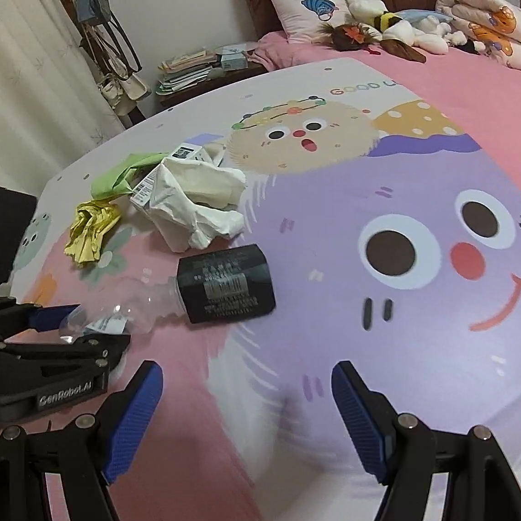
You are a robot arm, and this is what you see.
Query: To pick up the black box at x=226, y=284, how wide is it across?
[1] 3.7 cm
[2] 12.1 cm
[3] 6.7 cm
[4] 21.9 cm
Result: [3] 6.7 cm
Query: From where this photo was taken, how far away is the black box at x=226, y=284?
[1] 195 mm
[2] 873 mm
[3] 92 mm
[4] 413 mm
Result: [1] 195 mm
